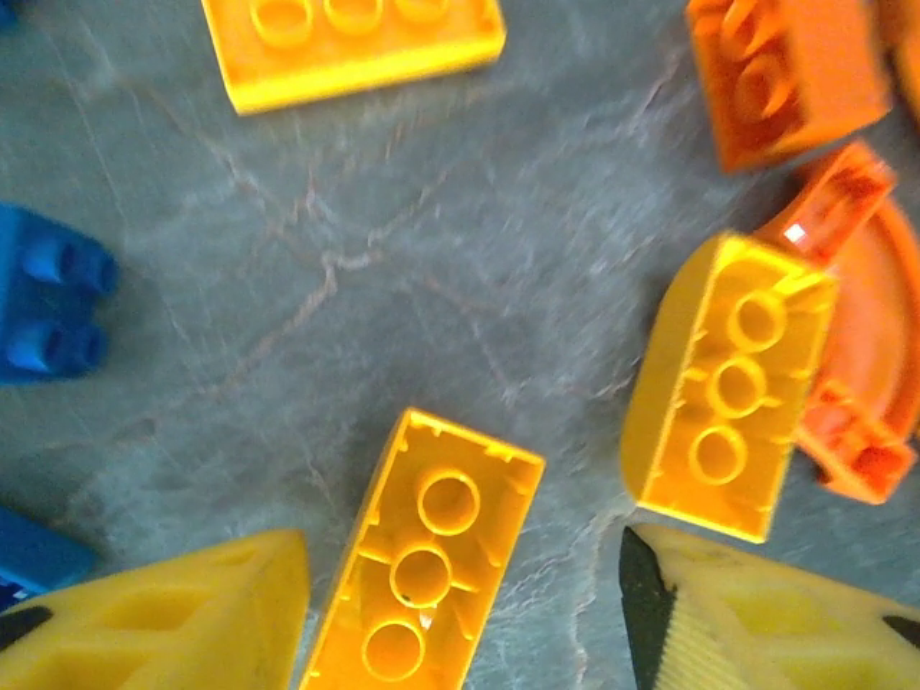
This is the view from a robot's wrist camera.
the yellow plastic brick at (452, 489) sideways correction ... 0.2 centimeters left
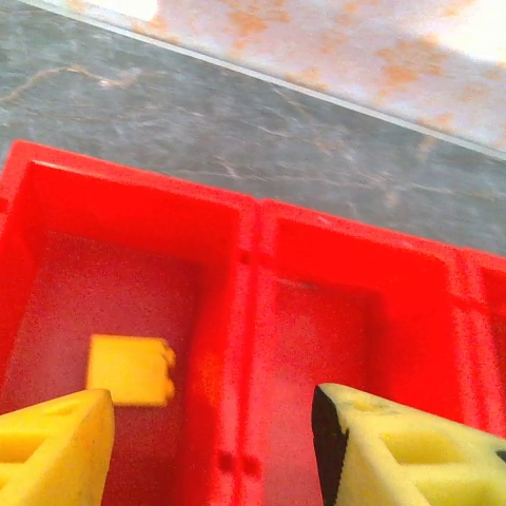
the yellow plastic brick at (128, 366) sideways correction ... 4.1 centimeters left
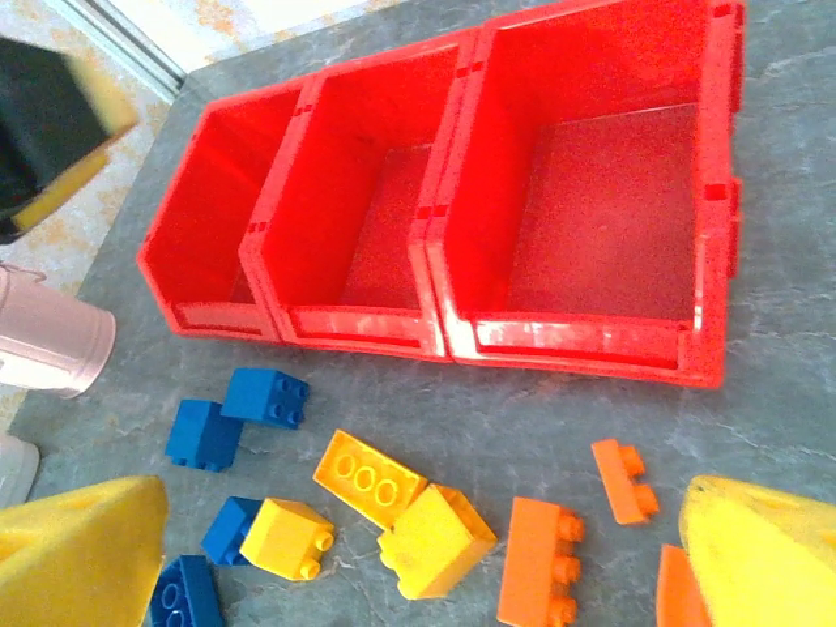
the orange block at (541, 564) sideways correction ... 4.7 centimeters right
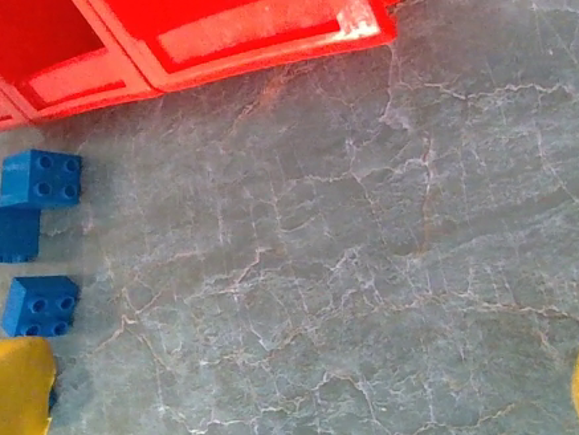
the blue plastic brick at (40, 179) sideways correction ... 16.3 centimeters left
